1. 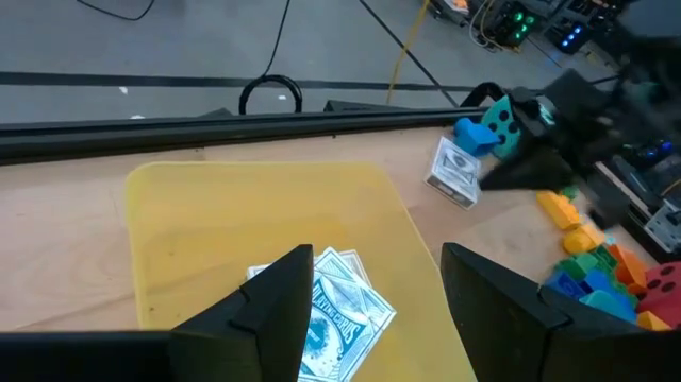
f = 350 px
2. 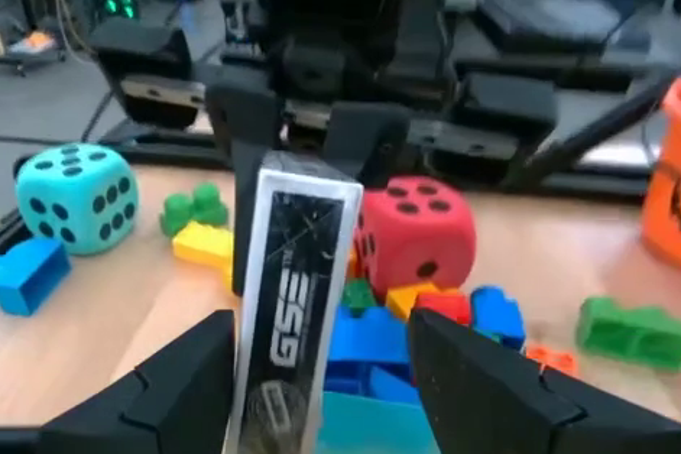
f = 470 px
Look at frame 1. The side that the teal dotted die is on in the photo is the right.
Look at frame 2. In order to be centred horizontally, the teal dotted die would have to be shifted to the right.
